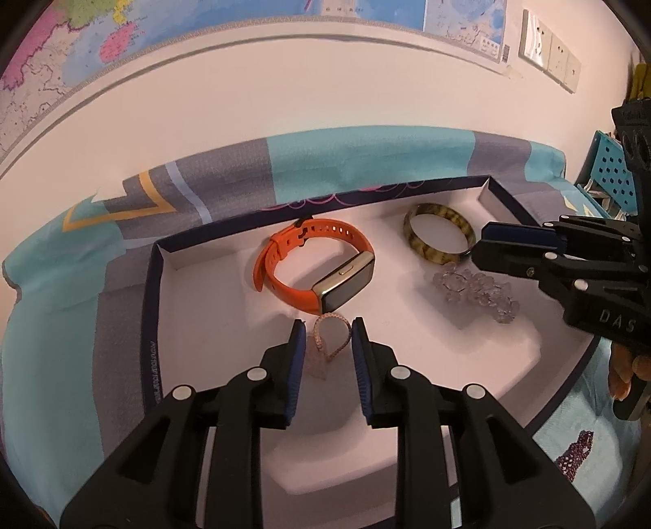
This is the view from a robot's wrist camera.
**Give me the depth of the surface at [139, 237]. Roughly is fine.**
~20 centimeters

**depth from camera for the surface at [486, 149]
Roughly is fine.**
~27 centimeters

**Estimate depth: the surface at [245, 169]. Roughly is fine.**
~20 centimeters

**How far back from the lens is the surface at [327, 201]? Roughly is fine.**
~17 centimeters

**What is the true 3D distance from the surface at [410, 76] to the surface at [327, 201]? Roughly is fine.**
~17 centimeters

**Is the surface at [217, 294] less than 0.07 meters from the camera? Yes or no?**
no

